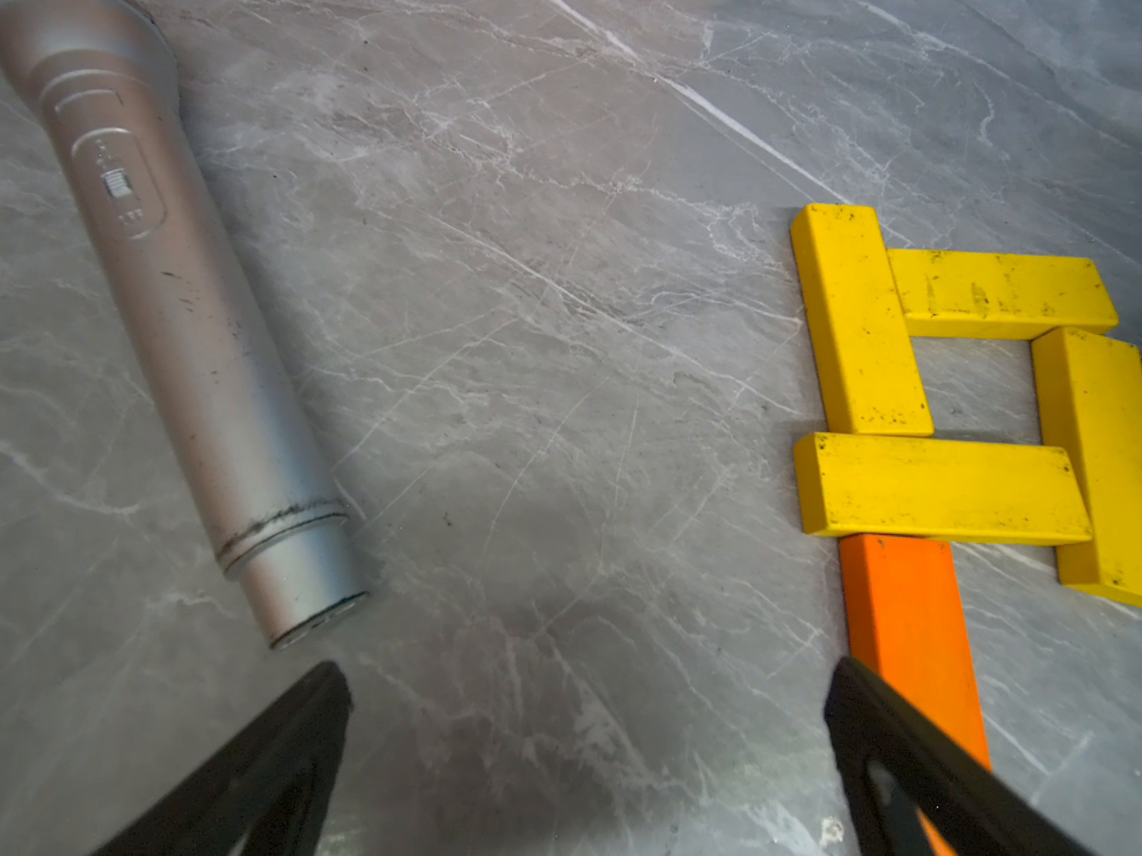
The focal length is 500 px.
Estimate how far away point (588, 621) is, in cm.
14.9
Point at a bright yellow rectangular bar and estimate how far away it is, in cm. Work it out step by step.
Position in the image: (1095, 406)
Opposite edges: (1086, 332), (1127, 602)
Size in pixels = √((1127 − 1086)² + (602 − 332)²) = 273 px
Actual size ≈ 9.1 cm
Depth = focal length × actual size ÷ size in pixels = 500 × 9.1 ÷ 273 = 16.7 cm
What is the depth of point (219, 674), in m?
0.14
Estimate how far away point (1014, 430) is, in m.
0.19
